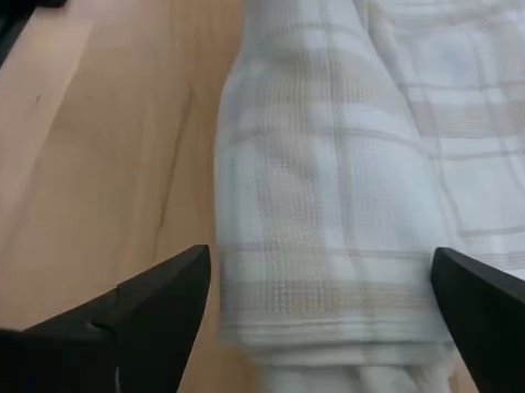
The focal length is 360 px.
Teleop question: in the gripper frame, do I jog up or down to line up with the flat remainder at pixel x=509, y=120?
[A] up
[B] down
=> A
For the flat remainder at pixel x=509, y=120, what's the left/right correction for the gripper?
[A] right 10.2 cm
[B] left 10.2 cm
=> A
